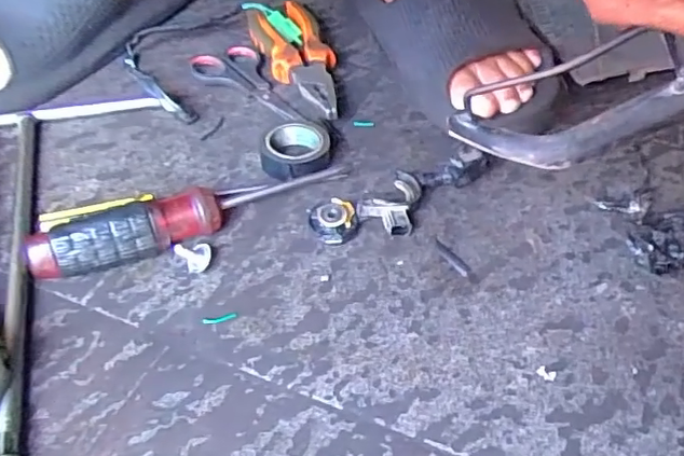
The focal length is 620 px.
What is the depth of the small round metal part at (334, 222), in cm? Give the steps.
Edge pixels: (308, 222), (360, 222)
Real size across the view ≈ 3.2 cm
Size in pixels = 360 - 308 = 52 px
Distance = focal length × real size / size in pixels = 620 × 3.2 / 52 = 38.2 cm
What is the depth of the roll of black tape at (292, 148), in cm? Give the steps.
Edge pixels: (259, 151), (333, 151)
Real size across the view ≈ 5.1 cm
Size in pixels = 333 - 259 = 74 px
Distance = focal length × real size / size in pixels = 620 × 5.1 / 74 = 42.7 cm
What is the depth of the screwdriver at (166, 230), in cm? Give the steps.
Edge pixels: (26, 238), (340, 175)
Real size across the view ≈ 18.9 cm
Size in pixels = √((340 - 26)² + (238 - 175)²) = 320 px
Distance = focal length × real size / size in pixels = 620 × 18.9 / 320 = 36.6 cm
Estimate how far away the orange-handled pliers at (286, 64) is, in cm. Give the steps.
Edge pixels: (269, 7), (331, 120)
Real size across the view ≈ 10.7 cm
Size in pixels = √((331 - 269)² + (120 - 7)²) = 129 px
Distance = focal length × real size / size in pixels = 620 × 10.7 / 129 = 51.4 cm
